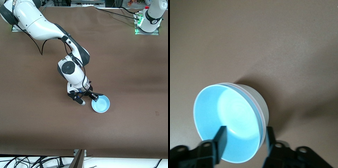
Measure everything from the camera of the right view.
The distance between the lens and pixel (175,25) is 29.3 centimeters.
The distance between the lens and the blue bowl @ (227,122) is 25.7 centimeters.
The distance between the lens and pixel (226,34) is 23.9 centimeters.
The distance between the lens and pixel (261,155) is 24.9 centimeters.
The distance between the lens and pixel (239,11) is 22.0 centimeters.
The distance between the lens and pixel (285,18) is 19.1 centimeters.
